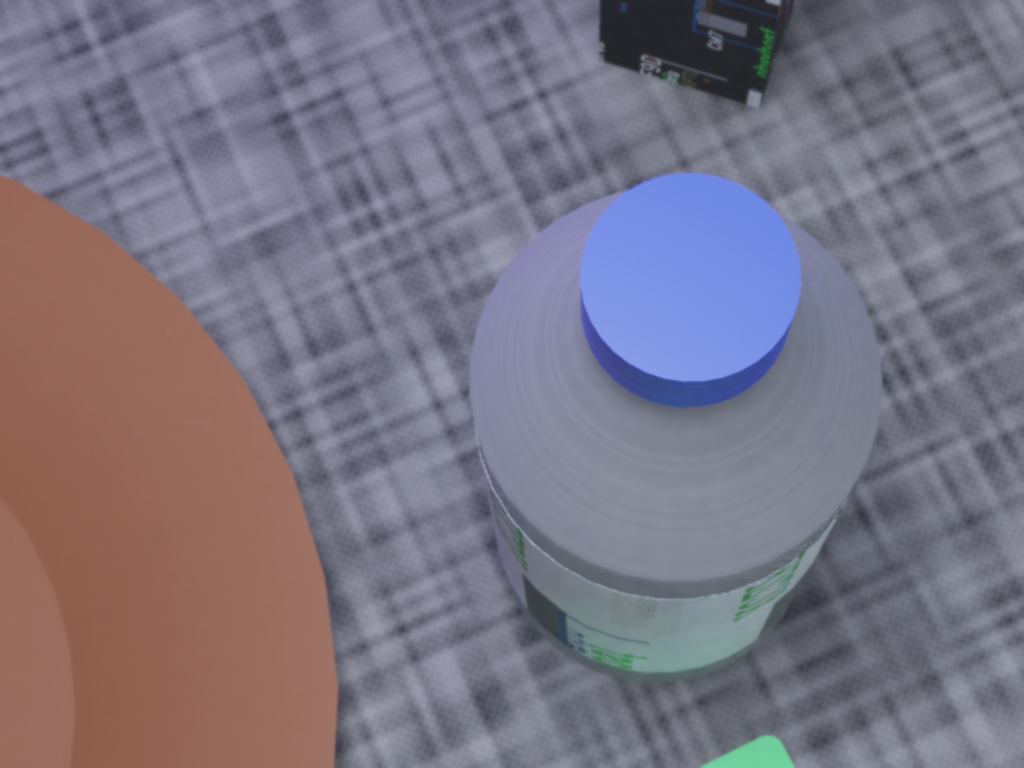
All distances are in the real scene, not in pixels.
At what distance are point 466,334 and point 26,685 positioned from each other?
119 millimetres

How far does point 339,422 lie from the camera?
1.454ft

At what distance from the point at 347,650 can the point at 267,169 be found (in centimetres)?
11.0

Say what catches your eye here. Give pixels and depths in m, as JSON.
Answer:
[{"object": "bottle", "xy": [669, 422], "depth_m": 0.296}]

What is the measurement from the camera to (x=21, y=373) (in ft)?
1.437

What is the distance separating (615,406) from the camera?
298 mm

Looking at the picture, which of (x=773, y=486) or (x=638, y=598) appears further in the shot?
(x=638, y=598)

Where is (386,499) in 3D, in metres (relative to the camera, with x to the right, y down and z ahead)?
(-0.027, 0.025, 0.438)

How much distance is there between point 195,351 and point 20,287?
0.042m

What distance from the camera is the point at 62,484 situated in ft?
1.422

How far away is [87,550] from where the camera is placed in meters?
0.430

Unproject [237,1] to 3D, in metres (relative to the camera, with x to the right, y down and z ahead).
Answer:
(-0.063, -0.088, 0.472)

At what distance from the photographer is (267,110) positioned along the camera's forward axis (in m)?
0.464

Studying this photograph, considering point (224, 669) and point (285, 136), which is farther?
point (285, 136)

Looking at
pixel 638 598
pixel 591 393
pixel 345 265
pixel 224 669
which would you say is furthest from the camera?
pixel 345 265

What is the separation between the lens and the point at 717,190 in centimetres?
28.3

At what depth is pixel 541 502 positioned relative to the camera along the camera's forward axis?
1.041 feet

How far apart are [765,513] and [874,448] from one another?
13.2 centimetres
